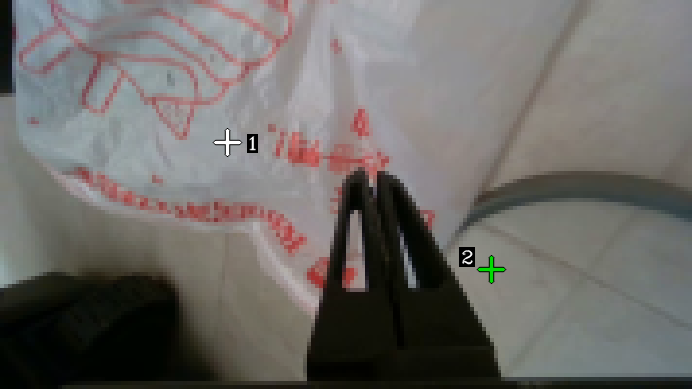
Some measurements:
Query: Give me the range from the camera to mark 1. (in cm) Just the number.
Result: 23.1
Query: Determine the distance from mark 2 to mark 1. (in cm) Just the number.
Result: 20.1
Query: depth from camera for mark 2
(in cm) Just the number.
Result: 24.2
